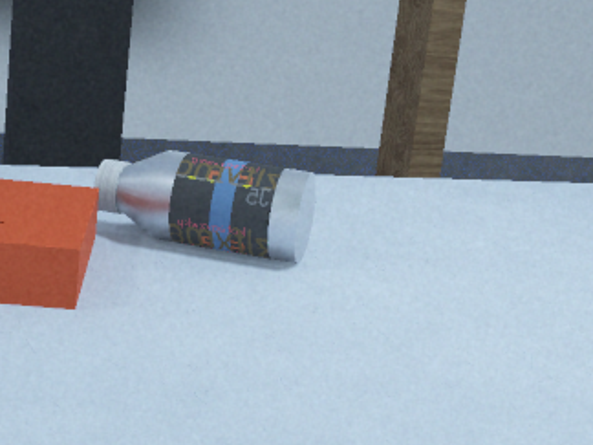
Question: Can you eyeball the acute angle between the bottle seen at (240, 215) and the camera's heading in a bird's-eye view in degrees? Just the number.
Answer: 80

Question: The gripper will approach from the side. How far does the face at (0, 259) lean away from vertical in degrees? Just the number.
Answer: 0

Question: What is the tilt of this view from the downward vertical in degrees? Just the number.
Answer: 77

